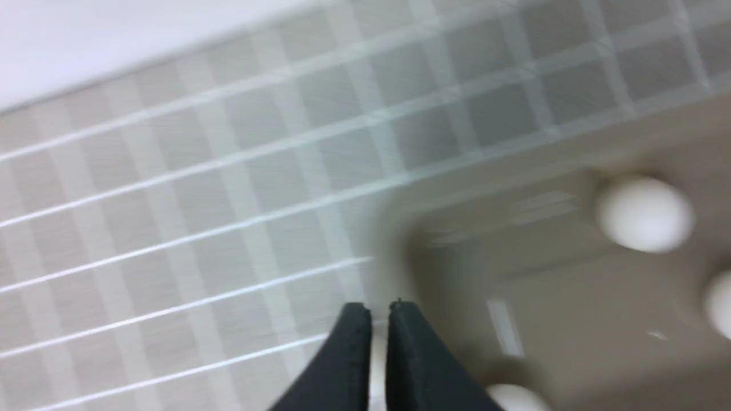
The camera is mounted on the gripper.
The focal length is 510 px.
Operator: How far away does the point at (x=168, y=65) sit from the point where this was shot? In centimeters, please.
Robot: 31.6 centimeters, roughly.
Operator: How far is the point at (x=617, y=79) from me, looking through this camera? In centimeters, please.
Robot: Around 30.9 centimeters.
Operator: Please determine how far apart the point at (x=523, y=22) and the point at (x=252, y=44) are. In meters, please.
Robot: That's roughly 0.164 meters.
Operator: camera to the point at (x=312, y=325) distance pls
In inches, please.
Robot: I'd estimate 12.3 inches.
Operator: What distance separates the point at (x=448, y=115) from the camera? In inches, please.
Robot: About 12.2 inches.
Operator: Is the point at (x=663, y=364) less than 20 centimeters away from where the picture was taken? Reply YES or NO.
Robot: NO.
